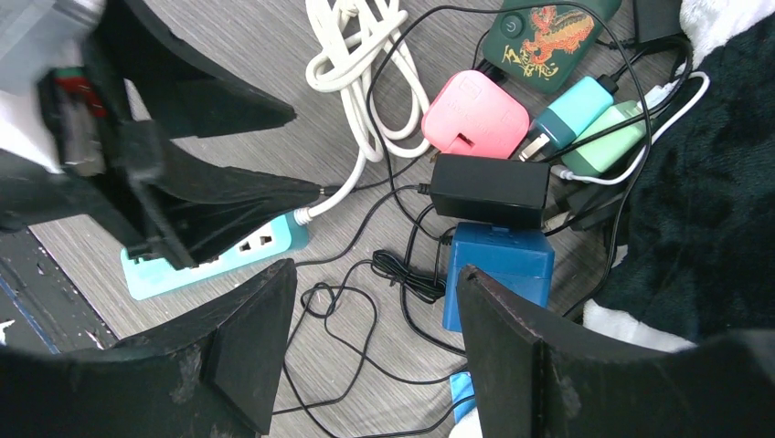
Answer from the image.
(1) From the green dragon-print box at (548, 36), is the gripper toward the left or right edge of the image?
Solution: left
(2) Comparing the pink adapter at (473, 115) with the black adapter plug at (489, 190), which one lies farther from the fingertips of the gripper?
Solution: the pink adapter
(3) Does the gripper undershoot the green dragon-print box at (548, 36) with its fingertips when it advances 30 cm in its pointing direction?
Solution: nope
